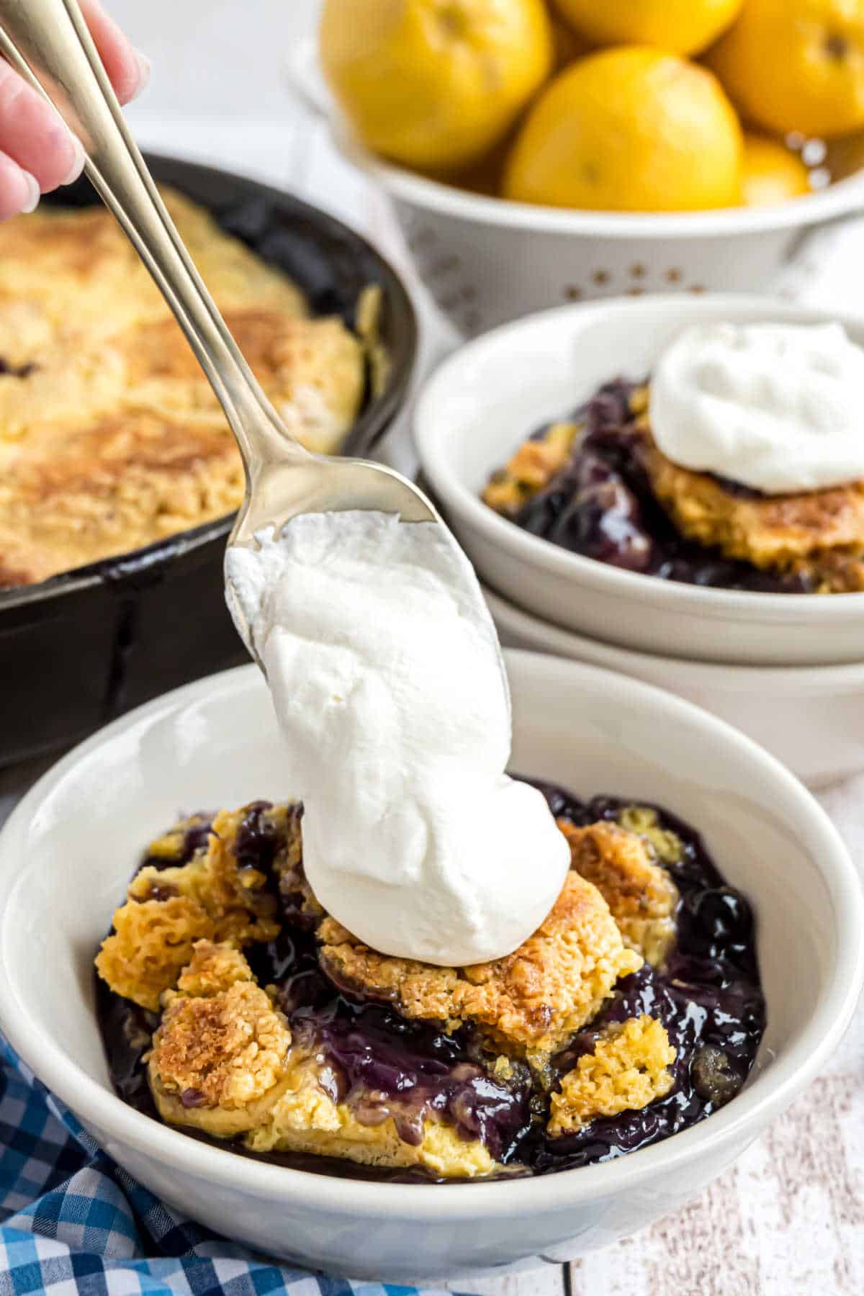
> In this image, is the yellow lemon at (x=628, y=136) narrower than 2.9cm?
No.
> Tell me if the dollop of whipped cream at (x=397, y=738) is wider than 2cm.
Yes.
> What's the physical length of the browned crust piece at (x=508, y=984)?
5.2cm.
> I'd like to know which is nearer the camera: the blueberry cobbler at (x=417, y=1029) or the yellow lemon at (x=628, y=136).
The blueberry cobbler.
